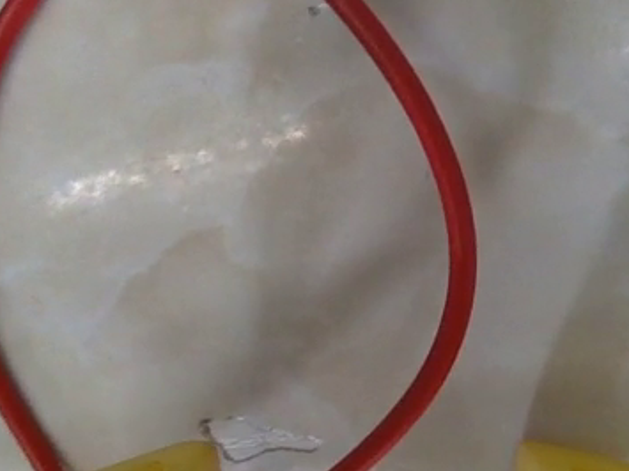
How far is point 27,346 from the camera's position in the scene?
105 mm

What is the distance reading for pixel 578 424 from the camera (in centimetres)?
8.8

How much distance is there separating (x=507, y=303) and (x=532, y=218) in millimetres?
11

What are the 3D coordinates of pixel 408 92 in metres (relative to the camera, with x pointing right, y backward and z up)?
(0.011, -0.081, 0.017)

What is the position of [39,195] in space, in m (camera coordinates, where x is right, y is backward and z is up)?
(-0.038, -0.098, 0.006)

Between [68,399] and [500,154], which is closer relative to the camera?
[500,154]

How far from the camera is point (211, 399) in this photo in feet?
0.329

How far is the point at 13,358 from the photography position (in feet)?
0.349

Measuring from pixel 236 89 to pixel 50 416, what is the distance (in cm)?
5.8

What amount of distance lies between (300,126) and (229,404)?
0.133ft

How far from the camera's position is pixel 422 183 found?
0.085 metres

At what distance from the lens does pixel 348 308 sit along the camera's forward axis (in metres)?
0.092

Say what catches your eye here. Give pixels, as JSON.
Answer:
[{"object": "red cable", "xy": [461, 223]}]

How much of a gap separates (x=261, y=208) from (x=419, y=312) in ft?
0.080

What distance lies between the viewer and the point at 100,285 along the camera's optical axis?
3.92 inches

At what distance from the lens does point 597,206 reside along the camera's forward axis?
80 millimetres
